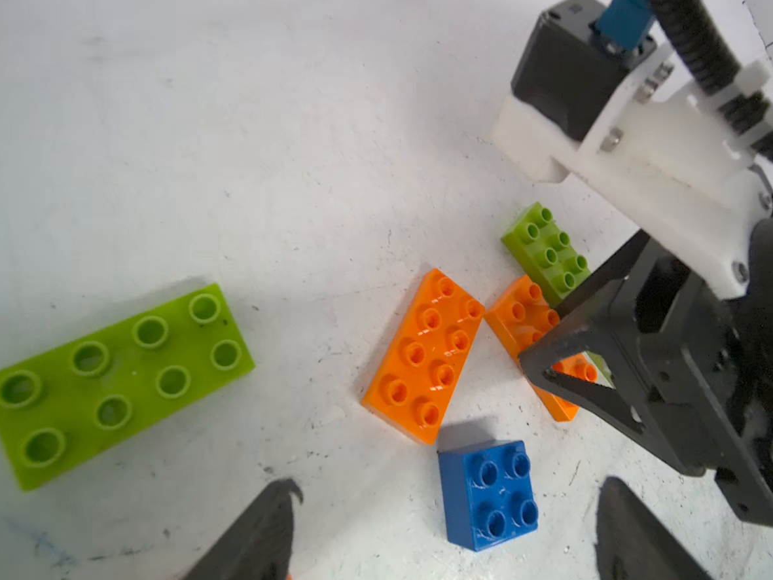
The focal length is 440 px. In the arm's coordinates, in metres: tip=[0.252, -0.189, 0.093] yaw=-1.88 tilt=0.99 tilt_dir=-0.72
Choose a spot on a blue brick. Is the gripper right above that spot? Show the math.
Blue brick: pixel (487, 488)
Where the gripper would land: (309, 476)
Offset right in the image ≈ 0.062 m
Offset up in the image ≈ -0.004 m
Image right, in the arm's axes = (cos(yaw), sin(yaw)) = (cos(-1.88), sin(-1.88)) = (-0.304, -0.953)
Image up, in the arm's axes = (-sin(yaw), cos(yaw)) = (0.953, -0.304)
Move = offset right × image right + offset up × image up = 0.062 × (-0.304, -0.953) + (-0.004) × (0.953, -0.304) = (-0.023, -0.058) m
Goal = tip + move = (0.252, -0.189) + (-0.023, -0.058) = (0.229, -0.247) m
Distance to move = √((-0.023)² + (-0.058)²) = 0.062 m
Lined up (within 0.02 m)? 0.062 ≥ 0.02, so no
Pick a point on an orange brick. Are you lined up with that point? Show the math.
Orange brick: pixel (408, 396)
Where the gripper would land: (309, 476)
Offset right in the image ≈ 0.031 m
Offset up in the image ≈ 0.026 m
Image right, in the arm's axes = (cos(yaw), sin(yaw)) = (cos(-1.88), sin(-1.88)) = (-0.304, -0.953)
Image up, in the arm's axes = (-sin(yaw), cos(yaw)) = (0.953, -0.304)
Move = offset right × image right + offset up × image up = 0.031 × (-0.304, -0.953) + 0.026 × (0.953, -0.304) = (0.015, -0.037) m
Goal = tip + move = (0.252, -0.189) + (0.015, -0.037) = (0.267, -0.226) m
Distance to move = √(0.015² + (-0.037)²) = 0.040 m
Lined up (within 0.02 m)? 0.040 ≥ 0.02, so no
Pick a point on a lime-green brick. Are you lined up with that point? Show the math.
Lime-green brick: pixel (81, 396)
Where the gripper would land: (309, 476)
Offset right in the image ≈ -0.071 m
Offset up in the image ≈ 0.021 m
Image right, in the arm's axes = (cos(yaw), sin(yaw)) = (cos(-1.88), sin(-1.88)) = (-0.304, -0.953)
Image up, in the arm's axes = (-sin(yaw), cos(yaw)) = (0.953, -0.304)
Move = offset right × image right + offset up × image up = -0.071 × (-0.304, -0.953) + 0.021 × (0.953, -0.304) = (0.042, 0.061) m
Goal = tip + move = (0.252, -0.189) + (0.042, 0.061) = (0.294, -0.128) m
Distance to move = √(0.042² + 0.061²) = 0.074 m
Lined up (within 0.02 m)? 0.074 ≥ 0.02, so no
